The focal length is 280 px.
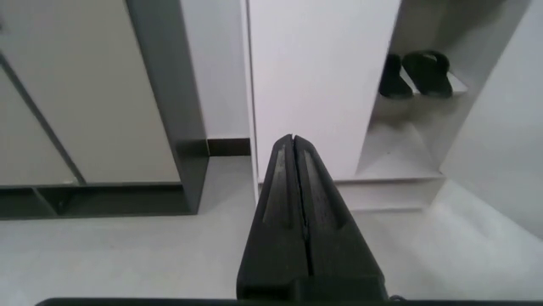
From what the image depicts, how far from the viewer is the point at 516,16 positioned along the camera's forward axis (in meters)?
0.471

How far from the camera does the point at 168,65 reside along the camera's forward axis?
570 millimetres

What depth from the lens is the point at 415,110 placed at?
0.800 meters

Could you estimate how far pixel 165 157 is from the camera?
617mm

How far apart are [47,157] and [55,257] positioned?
0.261 metres

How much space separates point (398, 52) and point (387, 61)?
0.447 feet

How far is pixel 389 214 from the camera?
0.757 meters

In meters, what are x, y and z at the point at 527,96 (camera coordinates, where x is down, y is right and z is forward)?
(-0.101, 0.441, 0.474)

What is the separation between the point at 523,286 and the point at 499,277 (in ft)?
0.156

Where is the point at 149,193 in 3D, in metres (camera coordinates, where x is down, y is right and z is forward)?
(0.101, -0.321, 0.767)

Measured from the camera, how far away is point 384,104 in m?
0.809

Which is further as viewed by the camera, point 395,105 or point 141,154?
point 395,105

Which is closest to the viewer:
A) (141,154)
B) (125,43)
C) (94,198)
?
(125,43)

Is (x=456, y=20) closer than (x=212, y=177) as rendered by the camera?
Yes

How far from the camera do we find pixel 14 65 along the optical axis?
1.586ft

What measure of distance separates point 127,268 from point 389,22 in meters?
0.747

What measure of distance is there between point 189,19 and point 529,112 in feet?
2.340

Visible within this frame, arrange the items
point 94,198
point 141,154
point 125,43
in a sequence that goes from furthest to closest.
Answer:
point 94,198
point 141,154
point 125,43

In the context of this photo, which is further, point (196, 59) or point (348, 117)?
point (196, 59)

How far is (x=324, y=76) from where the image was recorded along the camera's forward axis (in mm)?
502

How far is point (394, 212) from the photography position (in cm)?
76.1

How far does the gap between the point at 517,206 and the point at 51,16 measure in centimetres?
88.1

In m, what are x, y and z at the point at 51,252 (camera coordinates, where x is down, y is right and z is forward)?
(0.239, -0.538, 0.702)
